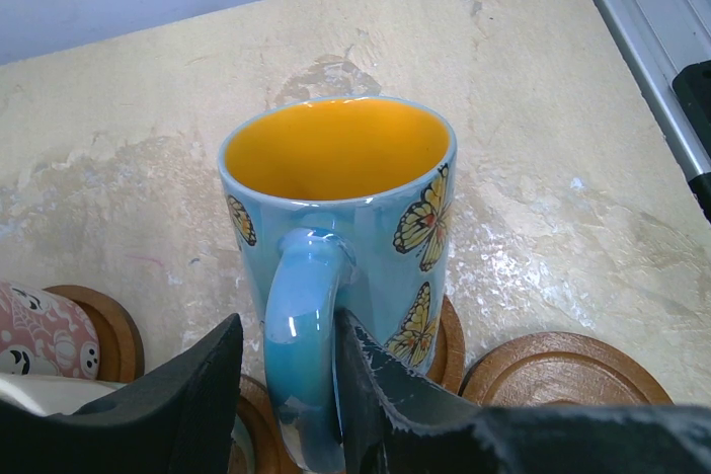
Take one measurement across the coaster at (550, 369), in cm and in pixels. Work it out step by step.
Physical size ≈ 8.6 cm
Edge pixels: (471, 369), (642, 368)
Size in pixels = √((642 - 471)² + (369 - 368)²) = 171 px
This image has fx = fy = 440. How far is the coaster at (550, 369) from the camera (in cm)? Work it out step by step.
Distance from the camera = focal length × physical size / size in pixels = 440 × 8.6 / 171 = 22.1 cm
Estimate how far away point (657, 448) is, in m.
0.031
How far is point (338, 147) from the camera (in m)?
0.178
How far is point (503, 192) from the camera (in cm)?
27.0
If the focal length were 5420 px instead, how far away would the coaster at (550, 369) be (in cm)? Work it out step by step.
Distance from the camera = focal length × physical size / size in pixels = 5420 × 8.6 / 171 = 272.6 cm
